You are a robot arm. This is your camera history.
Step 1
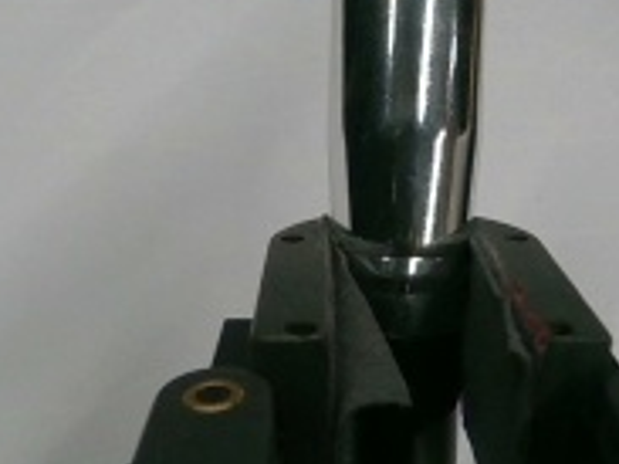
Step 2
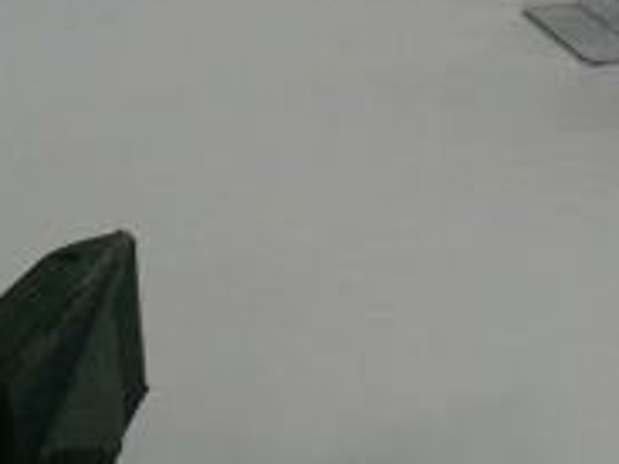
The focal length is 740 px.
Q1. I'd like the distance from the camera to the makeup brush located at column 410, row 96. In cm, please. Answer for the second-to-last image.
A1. 8

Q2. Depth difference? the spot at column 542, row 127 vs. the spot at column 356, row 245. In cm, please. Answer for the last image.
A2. 7

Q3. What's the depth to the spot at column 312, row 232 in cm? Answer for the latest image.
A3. 24

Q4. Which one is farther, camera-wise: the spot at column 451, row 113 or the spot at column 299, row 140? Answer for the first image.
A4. spot at column 299, row 140

